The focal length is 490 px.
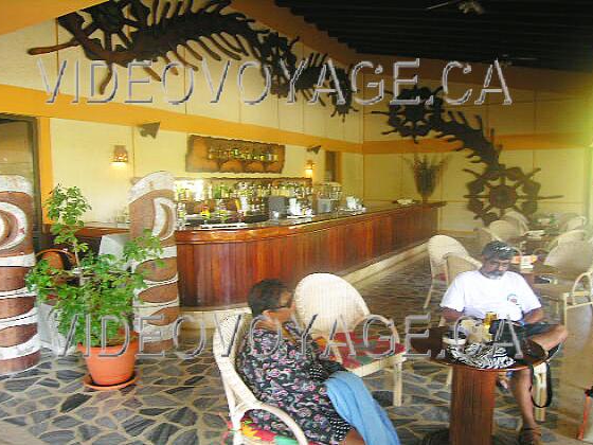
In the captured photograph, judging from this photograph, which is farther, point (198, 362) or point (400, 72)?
point (400, 72)

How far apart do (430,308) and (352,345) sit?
3023 mm

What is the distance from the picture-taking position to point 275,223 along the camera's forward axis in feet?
20.2

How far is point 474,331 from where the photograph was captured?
9.61ft

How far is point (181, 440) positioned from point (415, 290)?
4.80 m

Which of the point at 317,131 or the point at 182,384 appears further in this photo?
the point at 317,131

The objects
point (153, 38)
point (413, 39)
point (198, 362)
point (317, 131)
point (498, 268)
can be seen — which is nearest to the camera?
point (498, 268)

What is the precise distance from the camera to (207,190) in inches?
340

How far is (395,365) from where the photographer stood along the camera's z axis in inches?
137

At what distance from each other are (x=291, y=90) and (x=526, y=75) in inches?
229

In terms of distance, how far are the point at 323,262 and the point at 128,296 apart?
3293 mm

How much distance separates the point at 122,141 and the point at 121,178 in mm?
549

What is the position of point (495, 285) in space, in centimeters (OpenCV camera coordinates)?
(140, 44, 344)

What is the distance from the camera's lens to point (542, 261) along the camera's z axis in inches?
248

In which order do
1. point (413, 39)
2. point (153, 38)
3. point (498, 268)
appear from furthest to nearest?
point (413, 39)
point (153, 38)
point (498, 268)

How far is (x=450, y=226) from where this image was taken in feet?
45.2

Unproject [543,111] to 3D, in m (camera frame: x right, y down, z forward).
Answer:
(6.32, -2.83, 12.50)

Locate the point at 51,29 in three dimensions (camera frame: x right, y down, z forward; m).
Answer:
(-3.10, -2.44, 6.17)

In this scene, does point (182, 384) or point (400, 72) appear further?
point (400, 72)

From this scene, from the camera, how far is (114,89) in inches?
250

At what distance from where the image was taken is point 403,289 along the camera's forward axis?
727cm

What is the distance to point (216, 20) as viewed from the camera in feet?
27.9

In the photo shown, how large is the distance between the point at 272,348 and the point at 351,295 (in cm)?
152
